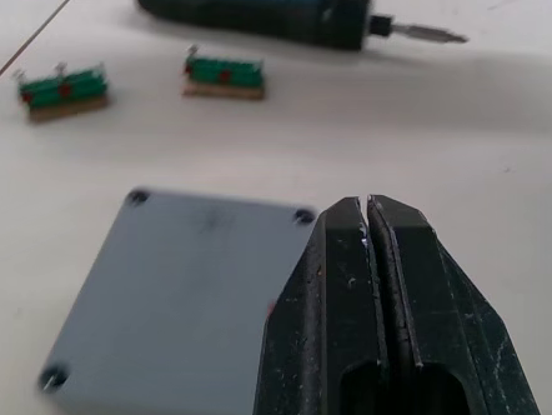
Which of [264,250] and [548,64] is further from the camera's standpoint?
[548,64]

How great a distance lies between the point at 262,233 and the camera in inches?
6.81

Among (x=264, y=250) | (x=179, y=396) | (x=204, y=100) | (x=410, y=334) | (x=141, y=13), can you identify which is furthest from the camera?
(x=141, y=13)

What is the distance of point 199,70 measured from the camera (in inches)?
11.76

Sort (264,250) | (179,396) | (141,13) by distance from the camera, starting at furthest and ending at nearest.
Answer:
(141,13), (264,250), (179,396)

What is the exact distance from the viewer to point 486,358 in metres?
0.060

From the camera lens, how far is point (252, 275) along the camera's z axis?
0.162 m

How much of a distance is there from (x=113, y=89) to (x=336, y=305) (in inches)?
10.93

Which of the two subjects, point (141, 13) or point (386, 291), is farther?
point (141, 13)

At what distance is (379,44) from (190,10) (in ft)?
0.441

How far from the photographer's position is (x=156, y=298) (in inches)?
6.20

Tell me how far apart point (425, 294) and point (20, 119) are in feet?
0.933

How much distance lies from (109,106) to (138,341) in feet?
0.610

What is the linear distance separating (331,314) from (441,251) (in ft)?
0.071

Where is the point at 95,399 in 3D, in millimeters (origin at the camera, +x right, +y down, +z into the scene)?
(-48, 51, 139)

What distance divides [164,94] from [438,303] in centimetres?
26.8

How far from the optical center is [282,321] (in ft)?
0.219

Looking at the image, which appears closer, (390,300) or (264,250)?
(390,300)

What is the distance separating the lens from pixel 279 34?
1.091 feet

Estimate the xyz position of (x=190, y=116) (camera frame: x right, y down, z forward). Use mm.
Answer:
(-50, -54, 291)

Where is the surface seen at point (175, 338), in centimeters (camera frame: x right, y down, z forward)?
(-2.9, 3.8, 14.9)

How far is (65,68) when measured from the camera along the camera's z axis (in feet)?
1.045

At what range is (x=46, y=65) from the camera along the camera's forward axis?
32.0 centimetres
